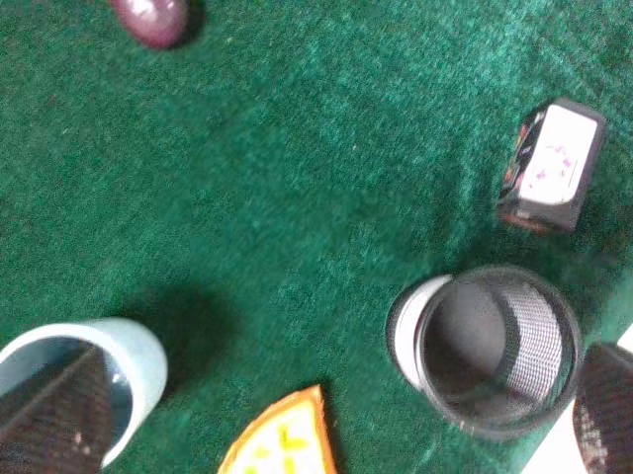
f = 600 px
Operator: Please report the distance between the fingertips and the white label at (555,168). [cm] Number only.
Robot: 29.9
